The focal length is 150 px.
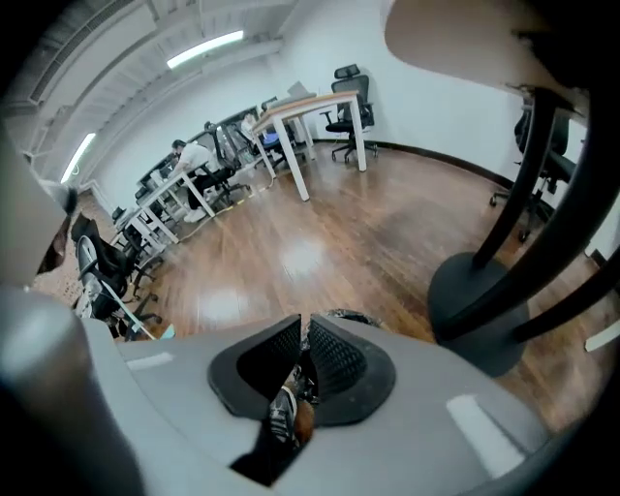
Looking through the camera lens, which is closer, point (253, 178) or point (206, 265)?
point (206, 265)

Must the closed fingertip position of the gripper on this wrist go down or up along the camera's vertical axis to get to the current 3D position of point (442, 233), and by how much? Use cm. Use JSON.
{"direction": "up", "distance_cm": 12.0}

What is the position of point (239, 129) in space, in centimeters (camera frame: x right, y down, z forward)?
(-128.6, -217.7, 212.3)

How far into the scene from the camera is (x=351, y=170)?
1342mm

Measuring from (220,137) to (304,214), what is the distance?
330.7cm

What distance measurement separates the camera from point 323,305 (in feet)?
1.888

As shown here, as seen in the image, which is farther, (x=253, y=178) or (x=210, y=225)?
(x=253, y=178)

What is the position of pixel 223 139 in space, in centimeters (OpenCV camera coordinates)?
(-194.5, -242.4, 259.3)

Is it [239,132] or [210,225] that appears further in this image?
[239,132]

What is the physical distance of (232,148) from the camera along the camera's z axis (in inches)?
108.85

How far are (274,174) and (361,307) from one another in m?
1.912

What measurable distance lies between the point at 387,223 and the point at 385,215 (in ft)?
0.231

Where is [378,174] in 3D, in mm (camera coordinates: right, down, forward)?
(606, -639, 1148)

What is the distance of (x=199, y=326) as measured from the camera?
2.148 feet

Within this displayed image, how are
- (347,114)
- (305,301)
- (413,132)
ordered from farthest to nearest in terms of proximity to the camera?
1. (347,114)
2. (413,132)
3. (305,301)

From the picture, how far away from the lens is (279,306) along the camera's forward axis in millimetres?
628

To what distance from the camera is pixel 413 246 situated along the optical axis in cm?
61.4

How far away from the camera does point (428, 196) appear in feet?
2.614

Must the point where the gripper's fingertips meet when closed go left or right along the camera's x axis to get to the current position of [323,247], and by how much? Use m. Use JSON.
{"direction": "right", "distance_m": 0.081}

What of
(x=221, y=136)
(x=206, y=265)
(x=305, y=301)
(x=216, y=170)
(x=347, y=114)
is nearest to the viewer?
(x=305, y=301)

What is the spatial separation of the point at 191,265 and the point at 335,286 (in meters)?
1.252

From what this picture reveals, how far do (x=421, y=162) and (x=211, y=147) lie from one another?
3704 millimetres

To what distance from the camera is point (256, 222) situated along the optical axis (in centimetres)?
119.3

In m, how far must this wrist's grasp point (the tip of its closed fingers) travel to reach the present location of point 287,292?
0.593

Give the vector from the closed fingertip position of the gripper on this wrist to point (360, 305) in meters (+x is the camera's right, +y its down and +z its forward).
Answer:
(0.205, 0.172, 0.420)

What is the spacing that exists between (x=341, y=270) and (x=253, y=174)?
8.247 feet

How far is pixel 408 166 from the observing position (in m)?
1.124
